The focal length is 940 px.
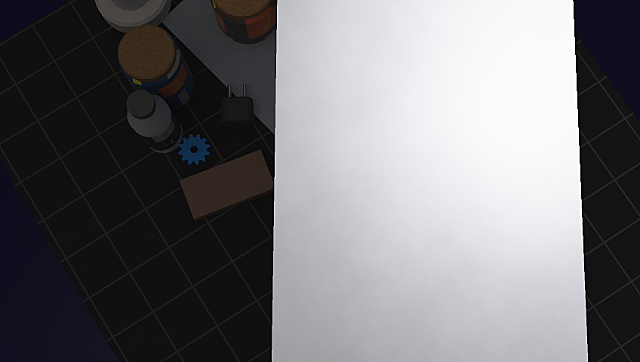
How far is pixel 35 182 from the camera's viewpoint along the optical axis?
3.811 ft

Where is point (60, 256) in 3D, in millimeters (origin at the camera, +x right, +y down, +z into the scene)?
(-316, 92, 1146)

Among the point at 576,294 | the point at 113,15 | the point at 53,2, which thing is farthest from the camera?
the point at 53,2

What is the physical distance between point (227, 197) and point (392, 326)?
1.687ft

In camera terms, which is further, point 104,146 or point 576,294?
point 104,146

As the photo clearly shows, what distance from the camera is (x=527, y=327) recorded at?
2.146 ft

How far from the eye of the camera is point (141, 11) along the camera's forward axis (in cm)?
116.2

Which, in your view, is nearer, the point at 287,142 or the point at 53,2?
the point at 287,142

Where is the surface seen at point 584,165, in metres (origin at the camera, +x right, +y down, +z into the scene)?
(0.326, -0.019, 1.161)

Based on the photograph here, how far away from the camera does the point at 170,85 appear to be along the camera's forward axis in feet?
3.54

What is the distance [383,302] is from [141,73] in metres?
0.49

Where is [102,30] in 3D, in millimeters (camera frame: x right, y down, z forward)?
(-276, -191, 1195)

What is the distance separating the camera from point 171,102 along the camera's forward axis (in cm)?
113.8

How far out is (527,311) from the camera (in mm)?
656

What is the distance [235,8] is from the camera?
1.09 metres

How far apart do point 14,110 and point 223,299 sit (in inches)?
13.96

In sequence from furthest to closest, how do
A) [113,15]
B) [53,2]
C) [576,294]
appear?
[53,2] > [113,15] > [576,294]

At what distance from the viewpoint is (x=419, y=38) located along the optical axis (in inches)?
27.20

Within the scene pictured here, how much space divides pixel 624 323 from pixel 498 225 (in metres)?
0.54

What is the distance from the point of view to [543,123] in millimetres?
679

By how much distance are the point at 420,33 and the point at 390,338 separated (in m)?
0.22

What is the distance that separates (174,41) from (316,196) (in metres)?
0.46

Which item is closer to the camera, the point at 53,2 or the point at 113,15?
the point at 113,15
